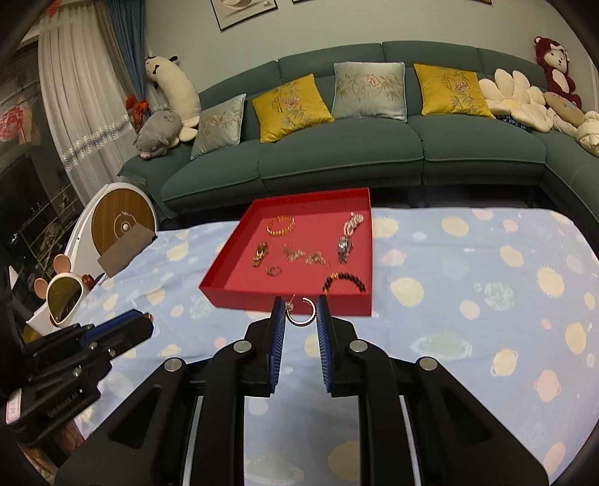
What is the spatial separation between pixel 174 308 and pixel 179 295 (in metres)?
0.032

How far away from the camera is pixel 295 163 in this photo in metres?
0.911

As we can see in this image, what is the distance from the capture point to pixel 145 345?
29.2 cm

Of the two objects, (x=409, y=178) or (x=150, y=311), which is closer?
(x=150, y=311)

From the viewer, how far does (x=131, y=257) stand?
1.758ft

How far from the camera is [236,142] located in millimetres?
1247

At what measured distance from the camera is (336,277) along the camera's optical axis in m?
0.320

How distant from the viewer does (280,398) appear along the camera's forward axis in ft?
0.680

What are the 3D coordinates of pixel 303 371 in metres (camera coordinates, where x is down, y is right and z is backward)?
(0.143, 0.004, -0.227)

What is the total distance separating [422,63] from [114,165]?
2.153 m

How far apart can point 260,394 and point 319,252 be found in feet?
1.040

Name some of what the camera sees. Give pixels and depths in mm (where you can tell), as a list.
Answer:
- brown card (125, 251): 556 mm
- mirror (64, 295)
- dark bead bracelet (343, 280)
- matching gold hoop earring (301, 313)

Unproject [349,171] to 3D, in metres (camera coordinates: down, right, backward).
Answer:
(-0.280, 0.192, -0.857)

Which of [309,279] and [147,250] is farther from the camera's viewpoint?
[147,250]

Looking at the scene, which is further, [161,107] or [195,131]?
[161,107]

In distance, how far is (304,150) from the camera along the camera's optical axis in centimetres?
91.0

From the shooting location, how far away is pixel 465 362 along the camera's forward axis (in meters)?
0.174

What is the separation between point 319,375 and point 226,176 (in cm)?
100.4
